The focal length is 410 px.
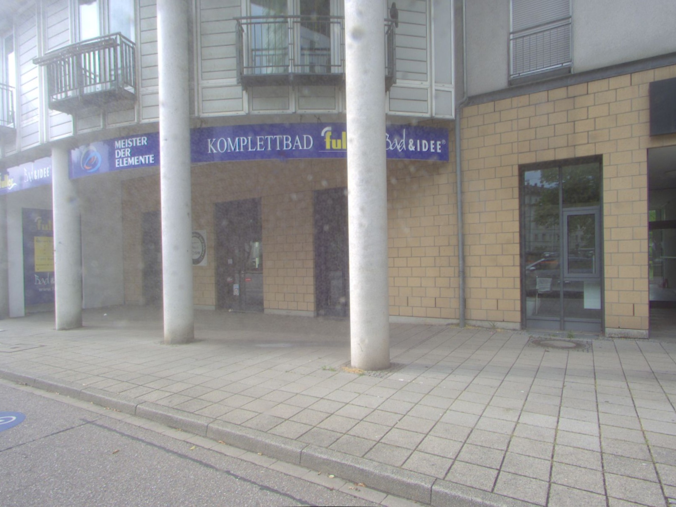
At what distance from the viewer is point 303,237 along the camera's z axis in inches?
402

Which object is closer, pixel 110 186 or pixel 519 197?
pixel 519 197

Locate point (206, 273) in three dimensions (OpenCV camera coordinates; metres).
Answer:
(-3.82, 0.55, 11.96)

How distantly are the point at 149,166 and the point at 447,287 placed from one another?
6.32 meters

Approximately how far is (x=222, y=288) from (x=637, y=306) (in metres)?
9.76

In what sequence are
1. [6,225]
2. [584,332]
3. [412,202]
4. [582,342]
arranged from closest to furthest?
[582,342] → [584,332] → [412,202] → [6,225]

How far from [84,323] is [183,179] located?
4961 mm

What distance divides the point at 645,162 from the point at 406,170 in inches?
159

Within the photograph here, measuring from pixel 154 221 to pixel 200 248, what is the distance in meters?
3.11

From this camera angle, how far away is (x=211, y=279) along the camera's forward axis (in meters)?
11.8

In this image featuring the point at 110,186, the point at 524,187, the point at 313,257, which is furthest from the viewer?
the point at 110,186

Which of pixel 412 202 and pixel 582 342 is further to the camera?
pixel 412 202

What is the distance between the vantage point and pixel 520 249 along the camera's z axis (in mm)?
7724

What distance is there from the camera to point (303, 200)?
33.5 feet

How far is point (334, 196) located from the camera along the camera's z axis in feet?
35.9

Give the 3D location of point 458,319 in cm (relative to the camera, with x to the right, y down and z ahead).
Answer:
(239, 126, 826)

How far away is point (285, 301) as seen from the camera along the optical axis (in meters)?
10.5

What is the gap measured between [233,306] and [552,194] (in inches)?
368

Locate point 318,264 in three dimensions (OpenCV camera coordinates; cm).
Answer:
(-48, 26, 1028)

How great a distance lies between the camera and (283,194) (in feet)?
34.4

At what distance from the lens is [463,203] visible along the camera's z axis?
822 cm

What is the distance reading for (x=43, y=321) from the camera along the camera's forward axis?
10.1 m

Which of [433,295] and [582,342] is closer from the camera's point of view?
[582,342]
